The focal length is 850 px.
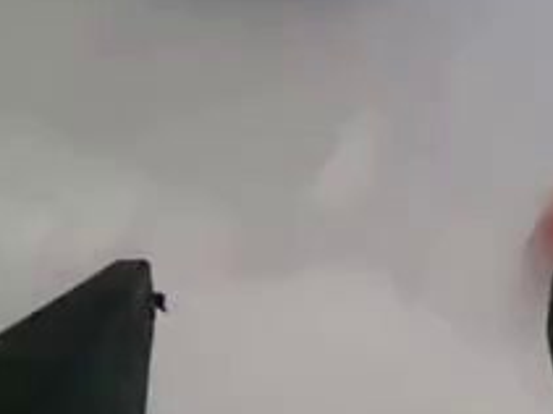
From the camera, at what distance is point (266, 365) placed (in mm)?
296

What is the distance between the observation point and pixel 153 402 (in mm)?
298

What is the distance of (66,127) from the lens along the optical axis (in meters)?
0.352

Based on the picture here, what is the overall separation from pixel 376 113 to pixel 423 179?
3.4 centimetres

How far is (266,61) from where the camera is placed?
348mm

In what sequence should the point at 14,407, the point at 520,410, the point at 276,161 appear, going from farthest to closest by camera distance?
the point at 276,161
the point at 520,410
the point at 14,407

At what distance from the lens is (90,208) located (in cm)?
33.4

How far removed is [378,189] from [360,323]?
0.168ft

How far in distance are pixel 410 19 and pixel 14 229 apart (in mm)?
180

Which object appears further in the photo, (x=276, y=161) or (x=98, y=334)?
(x=276, y=161)

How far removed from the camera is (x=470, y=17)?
1.116 feet

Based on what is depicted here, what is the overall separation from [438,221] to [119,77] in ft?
0.485

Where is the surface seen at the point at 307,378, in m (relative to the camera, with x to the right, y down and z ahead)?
(0.011, 0.057, 0.291)

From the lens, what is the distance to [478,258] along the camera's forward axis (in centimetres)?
29.8

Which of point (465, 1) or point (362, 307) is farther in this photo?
point (465, 1)

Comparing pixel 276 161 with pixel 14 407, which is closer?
pixel 14 407

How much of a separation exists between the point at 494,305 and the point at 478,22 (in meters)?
0.118

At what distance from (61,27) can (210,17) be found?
68 millimetres

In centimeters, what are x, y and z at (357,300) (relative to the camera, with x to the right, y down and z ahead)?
(2.8, 3.2, 30.0)

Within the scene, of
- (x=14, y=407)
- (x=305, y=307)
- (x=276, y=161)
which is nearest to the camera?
(x=14, y=407)

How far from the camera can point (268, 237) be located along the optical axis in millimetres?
316

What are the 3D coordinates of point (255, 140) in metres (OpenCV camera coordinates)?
(-0.008, -0.026, 0.334)

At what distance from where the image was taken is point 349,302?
0.985 ft
